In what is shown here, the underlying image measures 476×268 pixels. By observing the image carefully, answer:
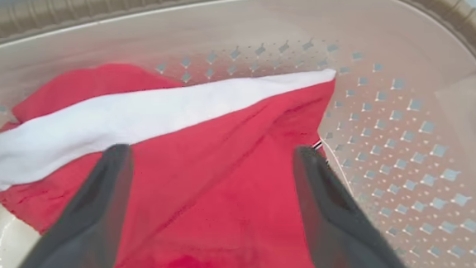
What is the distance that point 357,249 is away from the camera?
0.235 feet

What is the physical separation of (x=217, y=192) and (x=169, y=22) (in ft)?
0.23

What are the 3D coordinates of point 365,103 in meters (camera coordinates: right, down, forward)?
(0.058, -0.013, 0.188)

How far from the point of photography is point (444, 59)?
143mm

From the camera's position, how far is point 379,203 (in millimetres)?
211

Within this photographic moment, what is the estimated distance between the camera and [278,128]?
169 mm

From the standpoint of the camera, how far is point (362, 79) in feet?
0.58

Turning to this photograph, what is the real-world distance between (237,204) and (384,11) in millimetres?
94

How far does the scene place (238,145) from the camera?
0.16 m

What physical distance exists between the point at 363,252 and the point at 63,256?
51 mm

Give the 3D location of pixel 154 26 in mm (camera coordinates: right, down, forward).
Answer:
(-30, -38, 141)

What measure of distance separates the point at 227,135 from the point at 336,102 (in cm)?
7.4

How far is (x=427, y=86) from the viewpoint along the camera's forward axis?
155mm

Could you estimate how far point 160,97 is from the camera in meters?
0.14
